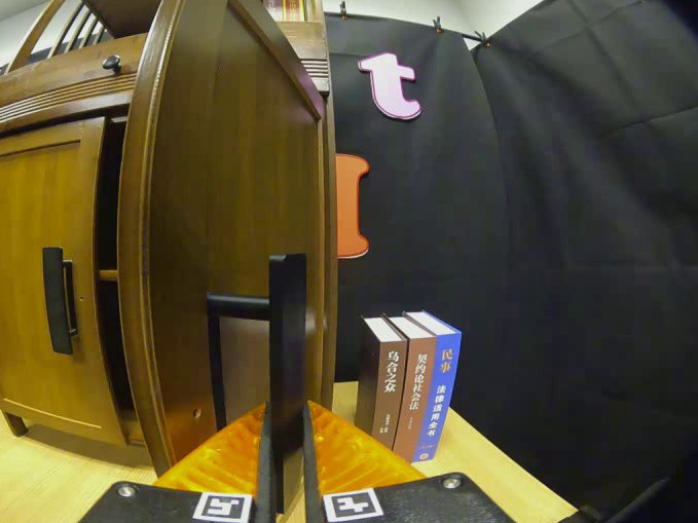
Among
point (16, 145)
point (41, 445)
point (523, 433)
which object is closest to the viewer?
point (16, 145)

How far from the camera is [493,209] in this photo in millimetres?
973

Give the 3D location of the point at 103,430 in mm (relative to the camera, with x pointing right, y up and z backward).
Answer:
(-341, -296, -325)

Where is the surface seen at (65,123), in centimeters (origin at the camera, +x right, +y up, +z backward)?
(-37.5, 21.9, -28.7)

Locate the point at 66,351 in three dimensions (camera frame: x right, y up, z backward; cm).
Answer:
(-33.7, -13.5, -28.0)

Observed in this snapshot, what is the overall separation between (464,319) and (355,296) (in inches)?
13.88

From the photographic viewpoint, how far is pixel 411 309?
3.126ft

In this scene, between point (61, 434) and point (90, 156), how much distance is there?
23.75 inches

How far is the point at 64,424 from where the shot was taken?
1.004 ft

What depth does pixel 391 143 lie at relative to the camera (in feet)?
3.095

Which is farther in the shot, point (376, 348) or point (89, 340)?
point (376, 348)

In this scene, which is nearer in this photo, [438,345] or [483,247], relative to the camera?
[438,345]

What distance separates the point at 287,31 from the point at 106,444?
2.806 ft

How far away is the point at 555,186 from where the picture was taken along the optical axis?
31.50 inches

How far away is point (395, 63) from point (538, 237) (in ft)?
2.594

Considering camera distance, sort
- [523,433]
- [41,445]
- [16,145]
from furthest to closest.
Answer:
[523,433], [41,445], [16,145]

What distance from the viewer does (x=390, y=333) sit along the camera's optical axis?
498mm

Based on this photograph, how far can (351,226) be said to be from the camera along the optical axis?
36.69 inches

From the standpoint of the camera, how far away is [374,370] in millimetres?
477

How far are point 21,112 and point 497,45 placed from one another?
1446 millimetres

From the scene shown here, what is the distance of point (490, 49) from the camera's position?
3.125ft

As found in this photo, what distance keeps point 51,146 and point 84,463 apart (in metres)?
0.603
